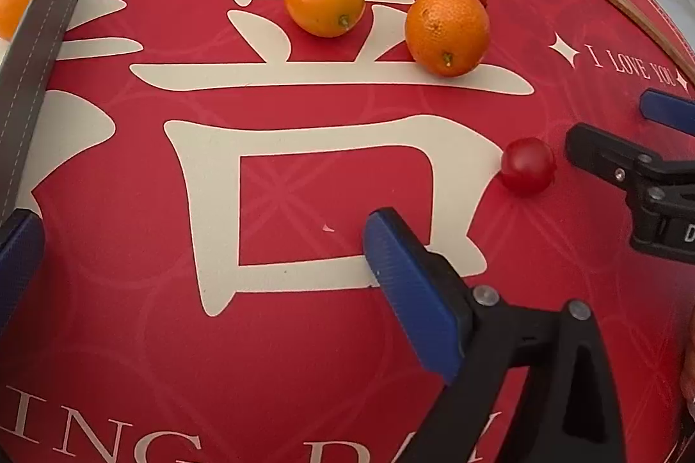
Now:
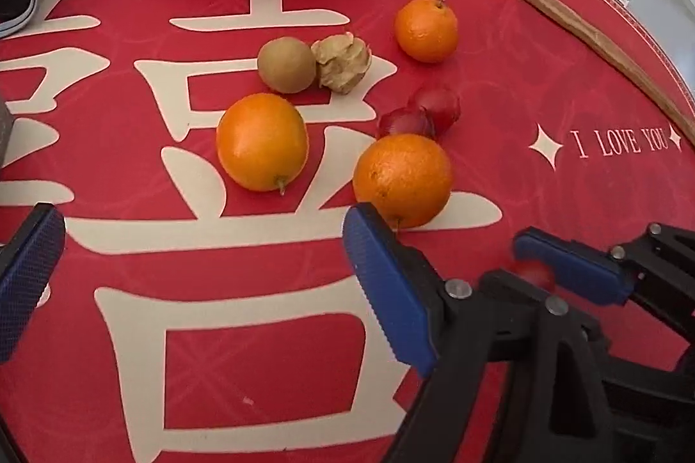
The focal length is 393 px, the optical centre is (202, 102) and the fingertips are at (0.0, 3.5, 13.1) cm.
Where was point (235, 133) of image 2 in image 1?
out of view
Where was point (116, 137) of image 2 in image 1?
[183, 3]
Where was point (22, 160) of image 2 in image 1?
[89, 23]
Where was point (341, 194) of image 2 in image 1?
[393, 52]
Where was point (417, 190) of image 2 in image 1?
[463, 26]
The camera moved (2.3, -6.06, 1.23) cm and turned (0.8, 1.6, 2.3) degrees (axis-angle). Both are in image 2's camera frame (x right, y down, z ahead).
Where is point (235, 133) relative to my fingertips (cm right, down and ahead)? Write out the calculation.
Match in image 1: out of view, so can't triangulate
Estimated depth ~ 13.8 cm
Right of the camera = (x - centre x) * depth / focal length = (235 - 202) * 13.8 / 393 = 1.2 cm
Down from the camera = (y - centre y) * depth / focal length = (133 - 102) * 13.8 / 393 = 1.1 cm
From the fingertips = (right, down, depth) - fingertips = (1.2, 1.1, 13.8) - (0.0, 3.5, 13.1) = (1.2, -2.4, 0.7) cm
Between the fingers? no
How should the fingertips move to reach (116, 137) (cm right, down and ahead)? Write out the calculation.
Match in image 1: (183, 3)
Lens distortion: small
Without the rotation = (183, 3) rotated by (-0.8, -1.6, -2.3) degrees = (168, 10)
Parallax in y = 10 - 137 = -127 px
Pixels from centre = 10 - 102 = -92 px
Depth = (focal length * move down - pixels from centre * move ahead) / parallax = (393 * (-6.06) - (-92) * 1.23) / (-127) = (-2381.58 - (-113.16)) / (-127) = -2268.42 / (-127) = 17.9 cm
Right of the camera = (x - centre x) * depth / focal length = (116 - 202) * 17.9 / 393 = -3.9 cm
Down from the camera = (y - centre y) * depth / focal length = (137 - 102) * 17.9 / 393 = 1.6 cm
From the fingertips = (right, down, depth) - fingertips = (-3.9, 1.6, 17.9) - (0.0, 3.5, 13.1) = (-3.9, -1.9, 4.8) cm
Between the fingers? no
